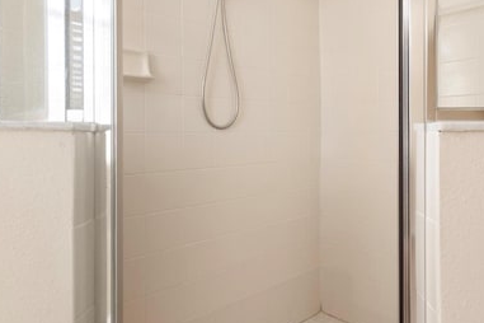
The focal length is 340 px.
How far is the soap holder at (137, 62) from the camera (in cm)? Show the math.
Edges: (122, 64), (150, 64)
True size ≈ 9.0 cm
Size in the image = 150 − 122 = 28 px
Depth = focal length × true size ÷ size in the image = 340 × 9.0 ÷ 28 = 109.3 cm
